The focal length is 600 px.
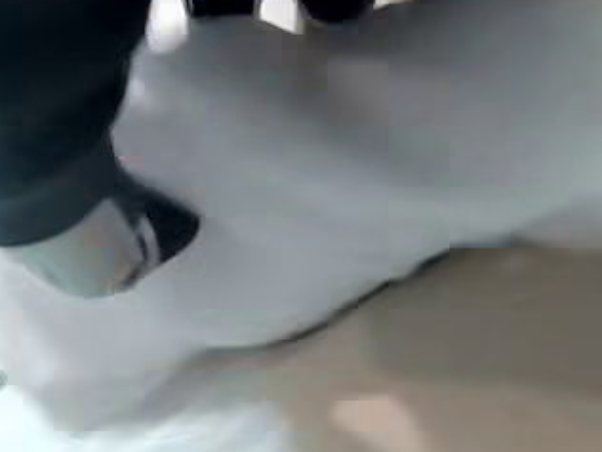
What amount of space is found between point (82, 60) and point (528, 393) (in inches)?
5.07

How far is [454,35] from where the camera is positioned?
113 millimetres

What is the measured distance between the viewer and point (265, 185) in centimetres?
12.8

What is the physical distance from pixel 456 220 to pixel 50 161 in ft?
0.269

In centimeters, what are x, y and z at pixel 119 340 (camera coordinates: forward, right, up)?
(19.3, -6.0, -3.8)

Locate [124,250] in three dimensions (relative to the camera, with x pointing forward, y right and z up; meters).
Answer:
(0.134, -0.040, -0.006)

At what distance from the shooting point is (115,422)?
21.1 cm

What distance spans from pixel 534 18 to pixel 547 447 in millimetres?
92

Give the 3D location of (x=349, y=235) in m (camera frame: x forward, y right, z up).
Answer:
(0.135, 0.011, -0.002)

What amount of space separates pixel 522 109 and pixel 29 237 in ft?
0.314

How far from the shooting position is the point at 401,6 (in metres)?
0.116

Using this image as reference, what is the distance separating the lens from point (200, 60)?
120 mm

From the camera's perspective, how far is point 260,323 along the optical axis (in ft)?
0.571

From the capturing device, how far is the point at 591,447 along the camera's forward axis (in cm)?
13.6

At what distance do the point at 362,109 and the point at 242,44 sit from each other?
0.089 ft

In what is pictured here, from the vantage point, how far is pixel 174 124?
127 millimetres

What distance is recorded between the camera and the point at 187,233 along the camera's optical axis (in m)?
0.145

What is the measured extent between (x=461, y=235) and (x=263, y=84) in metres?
0.055
